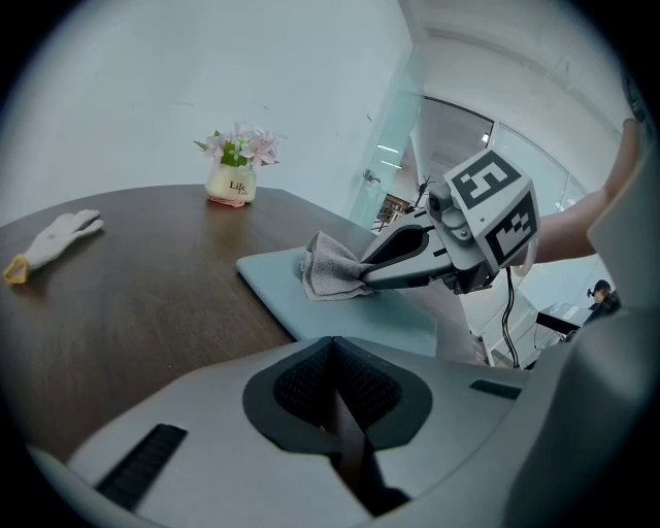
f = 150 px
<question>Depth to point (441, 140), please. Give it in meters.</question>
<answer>It's about 2.327 meters away.</answer>
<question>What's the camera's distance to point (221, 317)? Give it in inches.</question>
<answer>About 4.5 inches from the camera.</answer>
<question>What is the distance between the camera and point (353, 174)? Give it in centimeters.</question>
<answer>It's about 114.6 centimeters away.</answer>
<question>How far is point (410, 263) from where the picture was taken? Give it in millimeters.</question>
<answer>Its depth is about 153 millimeters.</answer>
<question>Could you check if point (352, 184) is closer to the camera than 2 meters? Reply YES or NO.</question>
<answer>YES.</answer>
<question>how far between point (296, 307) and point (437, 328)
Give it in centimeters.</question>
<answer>My estimate is 21.1 centimeters.</answer>
